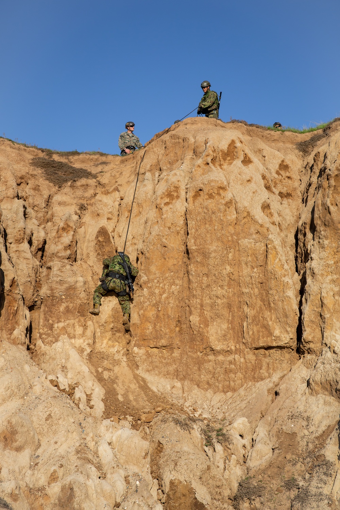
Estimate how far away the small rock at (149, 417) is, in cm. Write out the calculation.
Edge pixels: (140, 418), (156, 413)
Real size ≈ 37.3 cm
Size in pixels = √((156 − 140)² + (418 − 413)²) = 17 px
Focal length ≈ 430 px
Depth = focal length × real size / size in pixels = 430 × 37.3 / 17 = 943.5 cm
